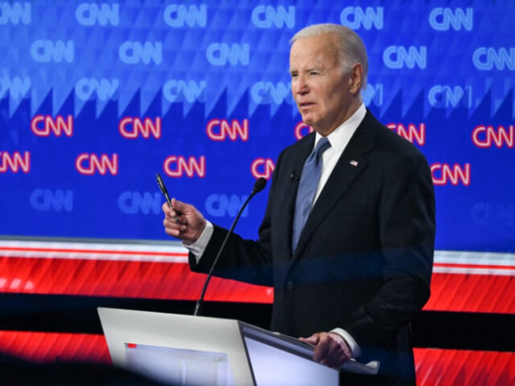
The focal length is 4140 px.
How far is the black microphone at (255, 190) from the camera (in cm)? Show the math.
Opposite edges: (263, 177), (193, 312)
Real size across the view ≈ 33.5 cm
Size in pixels = √((263 − 193)² + (312 − 177)²) = 152 px
Depth = focal length × real size ÷ size in pixels = 4140 × 33.5 ÷ 152 = 912.4 cm
